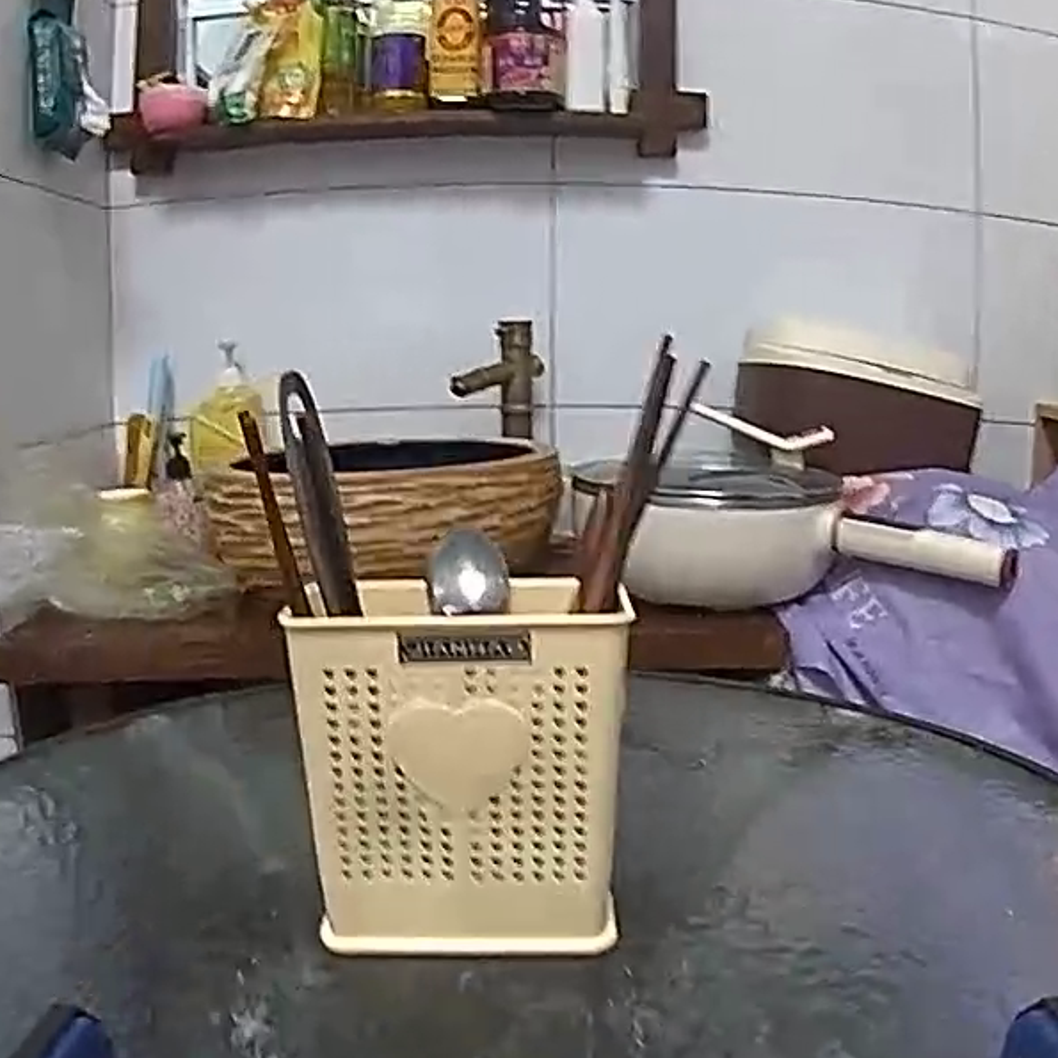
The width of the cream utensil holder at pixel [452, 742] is 13.4 cm.
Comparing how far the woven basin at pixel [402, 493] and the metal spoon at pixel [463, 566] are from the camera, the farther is the woven basin.
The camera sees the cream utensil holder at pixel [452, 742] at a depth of 45.4 cm.
